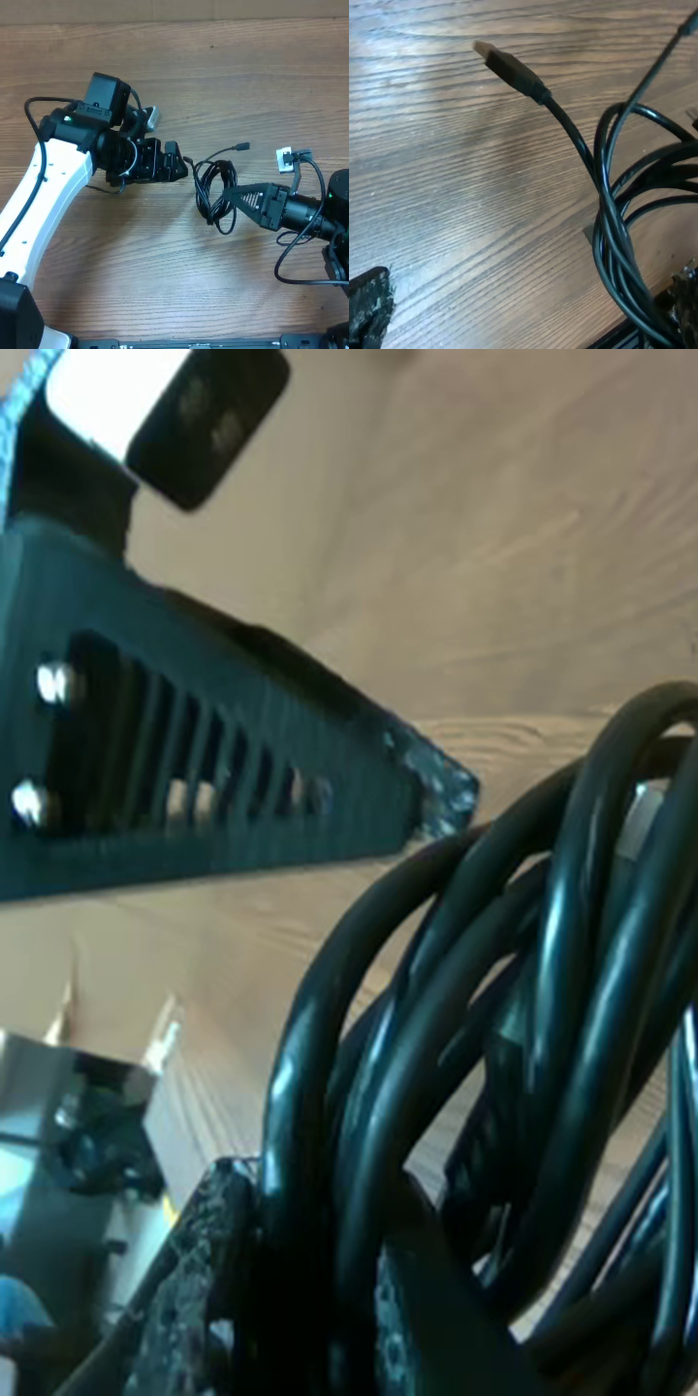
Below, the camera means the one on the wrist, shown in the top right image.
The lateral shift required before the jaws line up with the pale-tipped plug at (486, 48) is 3.7 centimetres left.
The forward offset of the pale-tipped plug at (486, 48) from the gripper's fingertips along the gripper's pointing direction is 17.1 centimetres.
